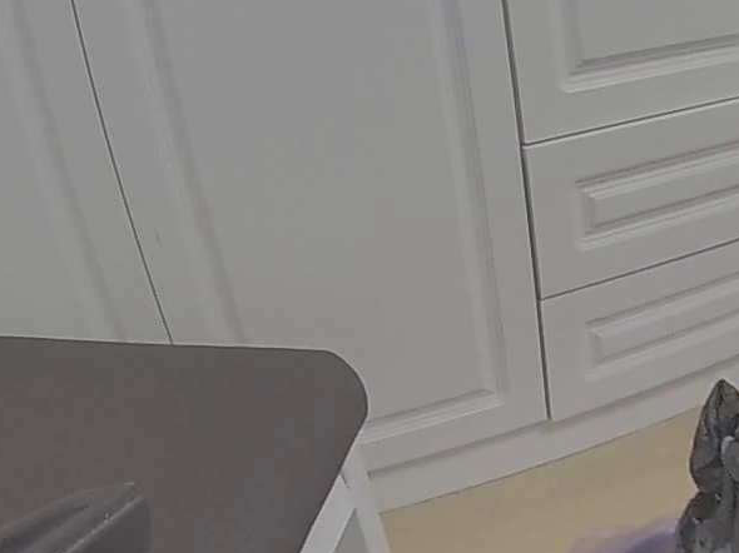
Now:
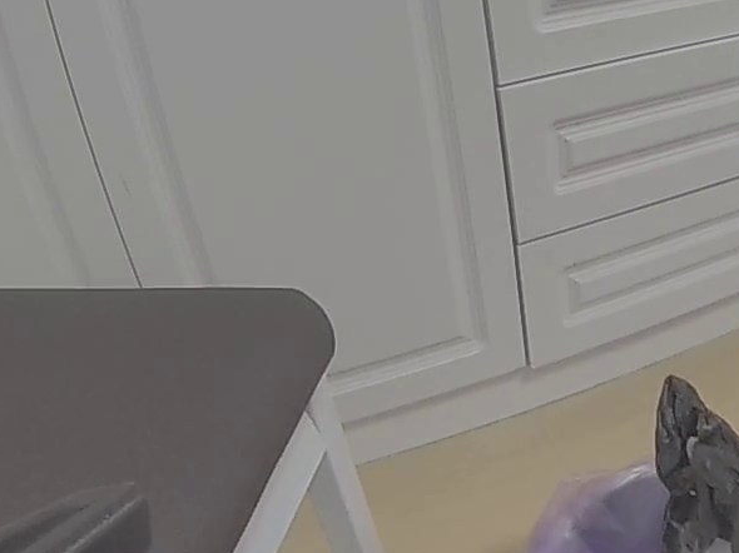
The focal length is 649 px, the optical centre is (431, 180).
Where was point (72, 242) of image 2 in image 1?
[102, 289]
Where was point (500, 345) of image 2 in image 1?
[521, 398]
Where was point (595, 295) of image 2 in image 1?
[616, 350]
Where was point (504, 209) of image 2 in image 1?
[527, 265]
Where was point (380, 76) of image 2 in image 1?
[408, 135]
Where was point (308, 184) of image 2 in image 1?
[336, 239]
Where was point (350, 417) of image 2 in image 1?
[374, 466]
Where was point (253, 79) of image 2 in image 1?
[285, 136]
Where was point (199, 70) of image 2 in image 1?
[233, 126]
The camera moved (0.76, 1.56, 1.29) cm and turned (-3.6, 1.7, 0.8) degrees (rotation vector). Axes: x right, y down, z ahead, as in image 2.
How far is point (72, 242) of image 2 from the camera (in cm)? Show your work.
In image 1: (102, 289)
Lens distortion: too large to triangulate
Estimated depth ≈ 58.7 cm
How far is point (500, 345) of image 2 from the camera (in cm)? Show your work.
In image 1: (521, 398)
Lens distortion: too large to triangulate
Estimated depth ≈ 77.3 cm
